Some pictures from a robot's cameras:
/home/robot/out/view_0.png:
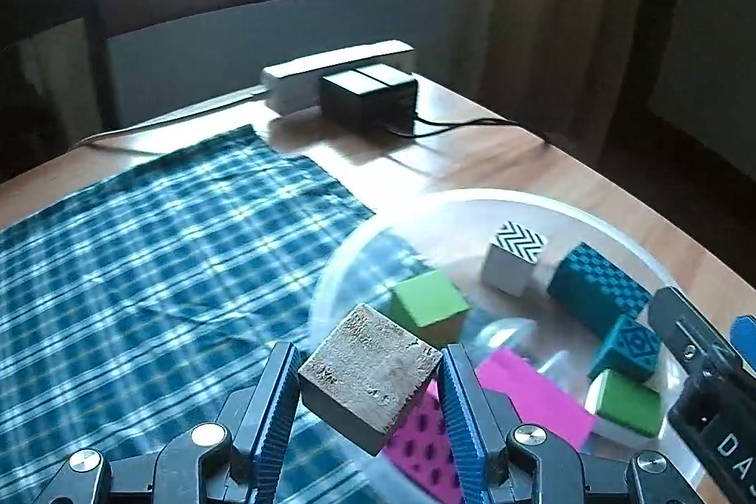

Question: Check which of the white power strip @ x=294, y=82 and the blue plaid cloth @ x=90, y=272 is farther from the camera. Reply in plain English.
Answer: Of the white power strip @ x=294, y=82 and the blue plaid cloth @ x=90, y=272, the more remote from the camera is the white power strip.

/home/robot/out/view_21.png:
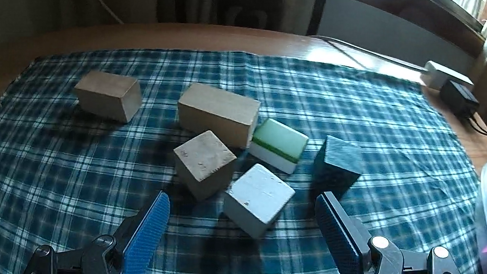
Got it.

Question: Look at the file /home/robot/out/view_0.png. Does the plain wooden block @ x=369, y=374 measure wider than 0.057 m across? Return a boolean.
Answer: false

